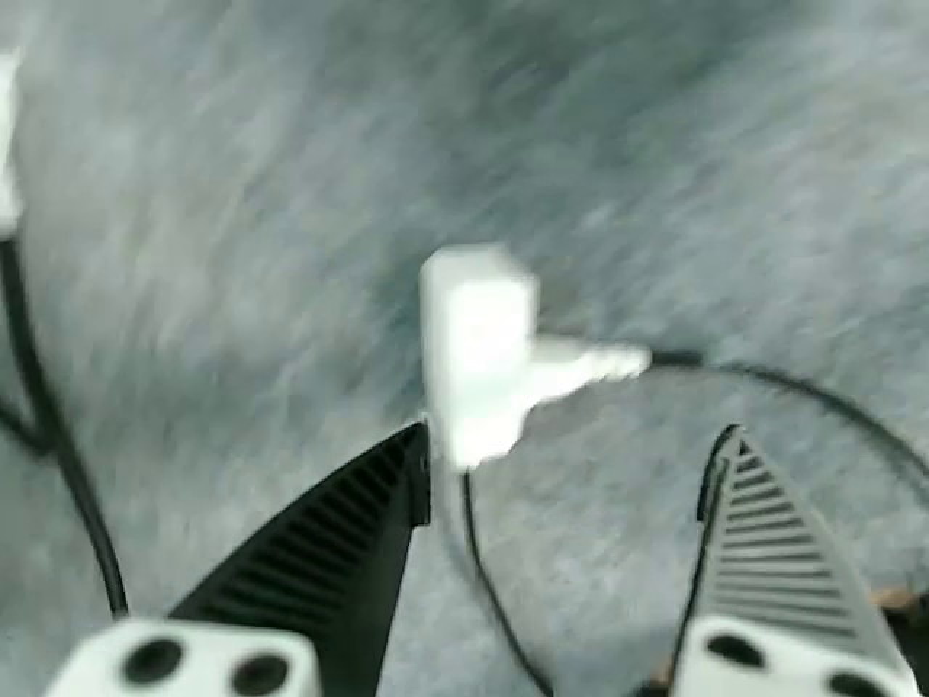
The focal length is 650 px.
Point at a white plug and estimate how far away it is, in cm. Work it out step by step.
Pixel: (488, 371)
Edge pixels: (452, 247), (545, 401)
Size in the image = √((545 - 452)² + (401 - 247)²) = 180 px
Physical size ≈ 5.0 cm
Depth = focal length · physical size / size in the image = 650 · 5.0 / 180 = 18.1 cm
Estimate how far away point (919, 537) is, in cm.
21.7
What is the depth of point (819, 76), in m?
0.155
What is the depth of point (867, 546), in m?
0.219
